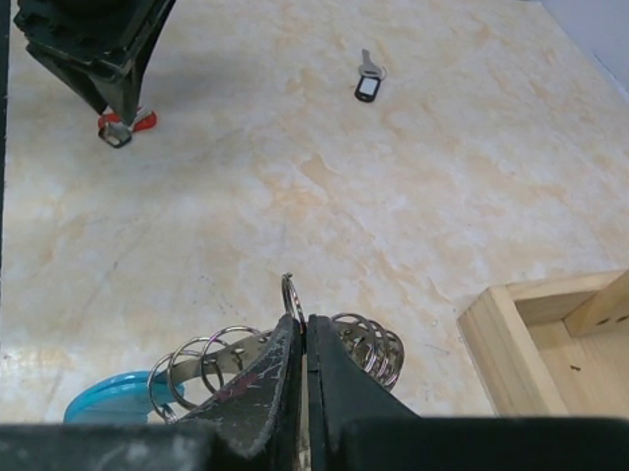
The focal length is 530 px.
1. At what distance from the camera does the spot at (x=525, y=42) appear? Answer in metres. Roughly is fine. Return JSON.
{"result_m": 0.71}
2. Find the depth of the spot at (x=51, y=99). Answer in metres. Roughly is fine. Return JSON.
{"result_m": 0.44}
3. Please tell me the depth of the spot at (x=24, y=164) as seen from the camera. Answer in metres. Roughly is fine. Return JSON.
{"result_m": 0.39}
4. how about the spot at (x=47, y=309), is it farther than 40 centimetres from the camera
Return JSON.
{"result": false}
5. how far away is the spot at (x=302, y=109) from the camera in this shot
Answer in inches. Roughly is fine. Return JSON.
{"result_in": 20}
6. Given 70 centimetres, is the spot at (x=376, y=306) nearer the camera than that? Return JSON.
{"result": true}
